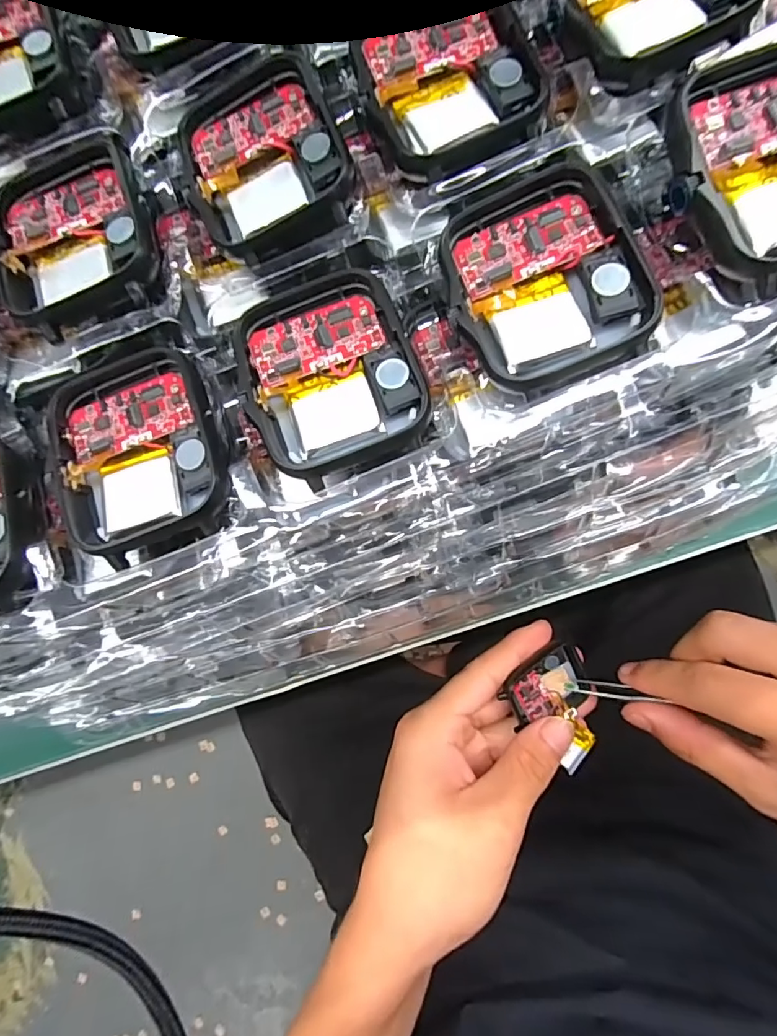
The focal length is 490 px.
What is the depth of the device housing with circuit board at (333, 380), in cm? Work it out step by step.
Edge pixels: (289, 290), (369, 468)
Physical size ≈ 4.4 cm
Apparent size = √((369 − 289)² + (468 − 290)²) = 195 px
Distance = focal length × physical size / apparent size = 490 × 4.4 / 195 = 11.1 cm
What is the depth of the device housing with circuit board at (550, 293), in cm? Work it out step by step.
Edge pixels: (500, 189), (591, 375)
Physical size ≈ 4.4 cm
Apparent size = √((591 − 500)² + (375 − 189)²) = 207 px
Distance = focal length × physical size / apparent size = 490 × 4.4 / 207 = 10.4 cm
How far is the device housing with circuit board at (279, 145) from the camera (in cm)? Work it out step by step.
Edge pixels: (229, 80), (303, 247)
Physical size ≈ 4.3 cm
Apparent size = √((303 − 229)² + (247 − 80)²) = 183 px
Distance = focal length × physical size / apparent size = 490 × 4.3 / 183 = 11.5 cm
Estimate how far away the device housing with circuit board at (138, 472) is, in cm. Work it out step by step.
Edge pixels: (105, 365), (168, 542)
Physical size ≈ 4.3 cm
Apparent size = √((168 − 105)² + (542 − 365)²) = 188 px
Distance = focal length × physical size / apparent size = 490 × 4.3 / 188 = 11.2 cm
